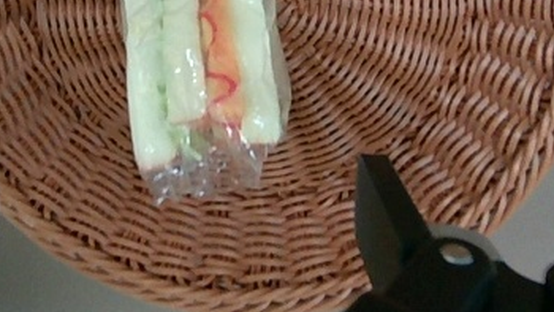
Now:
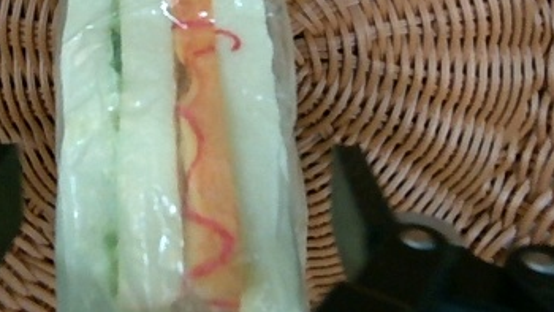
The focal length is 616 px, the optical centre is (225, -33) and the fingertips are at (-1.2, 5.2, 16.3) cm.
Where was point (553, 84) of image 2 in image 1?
[480, 13]
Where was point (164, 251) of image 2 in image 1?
[195, 86]
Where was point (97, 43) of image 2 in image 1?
out of view
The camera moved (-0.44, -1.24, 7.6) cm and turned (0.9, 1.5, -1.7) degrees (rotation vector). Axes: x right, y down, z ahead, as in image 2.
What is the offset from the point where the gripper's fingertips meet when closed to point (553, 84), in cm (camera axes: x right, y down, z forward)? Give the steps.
Same point in image 1: (480, 13)
Lens distortion: small
Corrected for the turn = (480, 13) rotated by (-0.9, -1.5, 1.7) degrees = (460, 29)
Disparity in x = 460 - 553 = -93 px
Pixels from centre = 460 - 225 = 235 px
Depth = (focal length × move right - pixels from centre × move ahead) / disparity = (616 × (-0.44) - 235 × 7.6) / (-93) = (-271.04 - 1786) / (-93) = -2057.04 / (-93) = 22.1 cm
Right of the camera = (x - centre x) × depth / focal length = (553 - 225) × 22.1 / 616 = 11.8 cm
Down from the camera = (y - centre y) × depth / focal length = (84 - (-33)) × 22.1 / 616 = 4.2 cm
Offset = (right, down, depth) - fingertips = (11.8, 4.2, 22.1) - (-1.2, 5.2, 16.3) = (13.0, -1.0, 5.8) cm
Between the fingers? no
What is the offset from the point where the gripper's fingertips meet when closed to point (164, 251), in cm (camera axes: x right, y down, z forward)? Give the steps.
Same point in image 1: (195, 86)
Lens distortion: small
Corrected for the turn = (195, 86) rotated by (-0.9, -1.5, 1.7) degrees = (175, 95)
Disparity in y = 95 - 251 = -156 px
Pixels from centre = 95 - (-33) = 128 px
Depth = (focal length × move down - pixels from centre × move ahead) / disparity = (616 × (-1.24) - 128 × 7.6) / (-156) = (-763.84 - 972.8) / (-156) = -1736.64 / (-156) = 11.1 cm
Right of the camera = (x - centre x) × depth / focal length = (164 - 225) × 11.1 / 616 = -1.1 cm
Down from the camera = (y - centre y) × depth / focal length = (251 - (-33)) × 11.1 / 616 = 5.1 cm
Offset = (right, down, depth) - fingertips = (-1.1, 5.1, 11.1) - (-1.2, 5.2, 16.3) = (0.1, -0.1, -5.2) cm
Between the fingers? no
